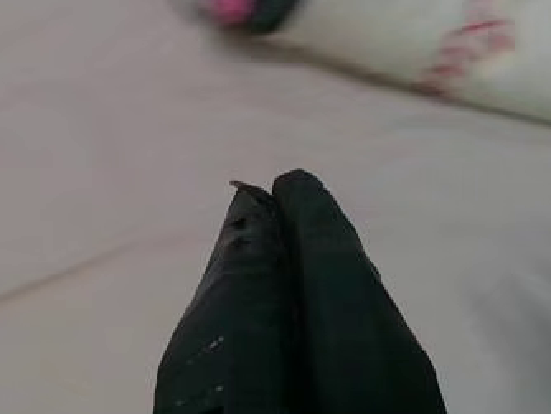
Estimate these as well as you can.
### In the actual world, the spot at pixel (477,58) is how far from the spot at pixel (355,104) (mm)?
89 millimeters

### In the actual world, the spot at pixel (510,183) is how far from the spot at pixel (550,137) (mm)?
48 millimeters

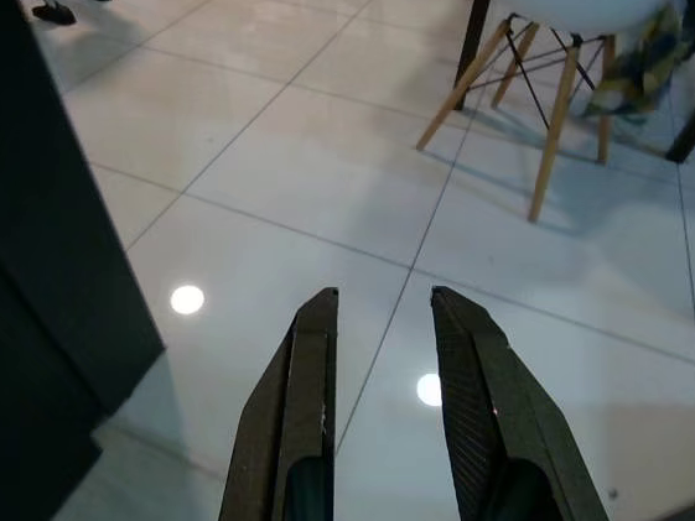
### In the actual world, the spot at pixel (43,311) is how far from the spot at pixel (125,438) (mm)?
284 millimeters

### In the actual world, the spot at pixel (300,255) is how far from the spot at pixel (281,473) (mm)?
913 millimeters

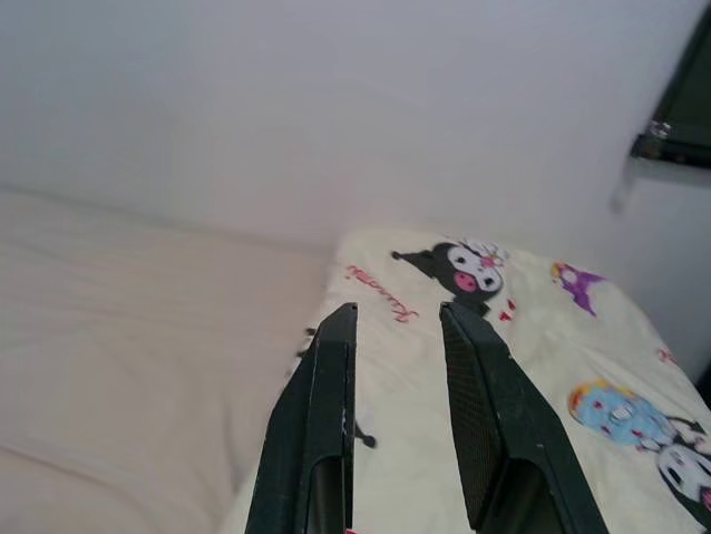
### In the actual world, the spot at pixel (553,146) is how far from the spot at pixel (662,188) (mm)?
242 millimeters

### In the actual world, the spot at pixel (533,324) is how far from the spot at pixel (410,79) (mm)?
490 millimeters

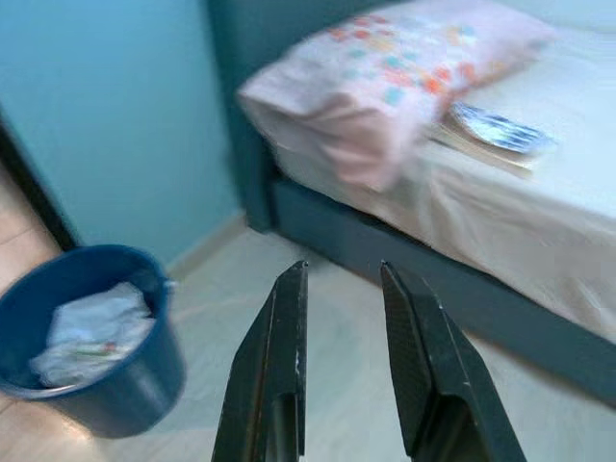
### In the actual world, the spot at pixel (556,238) is how far from the spot at pixel (524,146) (mm)?
156 millimeters

### In the actual world, the spot at pixel (334,346) is how far from the spot at pixel (151,289) (mm)?
399 millimeters

